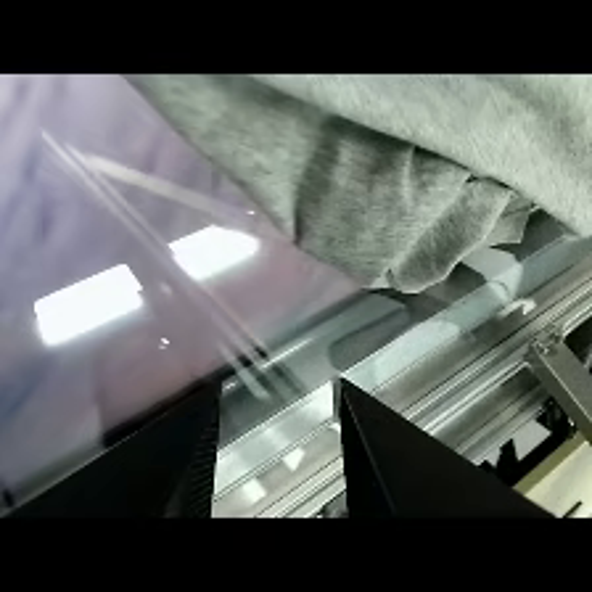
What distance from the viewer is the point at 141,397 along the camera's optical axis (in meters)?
0.264

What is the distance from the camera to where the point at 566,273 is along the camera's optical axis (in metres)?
0.491

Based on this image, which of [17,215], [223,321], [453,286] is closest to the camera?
[17,215]

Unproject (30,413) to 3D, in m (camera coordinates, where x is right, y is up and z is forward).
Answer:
(-0.090, -0.039, 0.233)

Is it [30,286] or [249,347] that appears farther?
[249,347]

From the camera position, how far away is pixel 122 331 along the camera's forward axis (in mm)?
236

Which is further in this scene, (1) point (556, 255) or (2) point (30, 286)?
(1) point (556, 255)

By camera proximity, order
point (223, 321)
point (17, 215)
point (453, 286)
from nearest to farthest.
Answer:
point (17, 215), point (223, 321), point (453, 286)

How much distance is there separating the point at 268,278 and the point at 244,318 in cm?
2.1

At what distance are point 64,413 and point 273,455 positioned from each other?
0.147 m

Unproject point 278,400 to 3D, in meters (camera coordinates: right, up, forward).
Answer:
(0.001, -0.049, 0.331)

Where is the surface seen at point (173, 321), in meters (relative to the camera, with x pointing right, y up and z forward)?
(-0.040, -0.006, 0.249)

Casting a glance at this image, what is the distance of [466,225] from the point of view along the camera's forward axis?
1.078 feet

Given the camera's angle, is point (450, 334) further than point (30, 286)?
Yes

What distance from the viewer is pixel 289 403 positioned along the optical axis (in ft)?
1.114

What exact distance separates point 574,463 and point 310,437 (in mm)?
510

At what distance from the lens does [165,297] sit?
0.240 meters

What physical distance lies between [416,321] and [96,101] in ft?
0.814

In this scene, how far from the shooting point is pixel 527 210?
387 mm

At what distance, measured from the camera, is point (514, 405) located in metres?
0.582

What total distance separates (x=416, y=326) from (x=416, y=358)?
0.035 m

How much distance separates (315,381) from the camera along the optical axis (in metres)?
0.345

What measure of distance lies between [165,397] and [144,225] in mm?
89
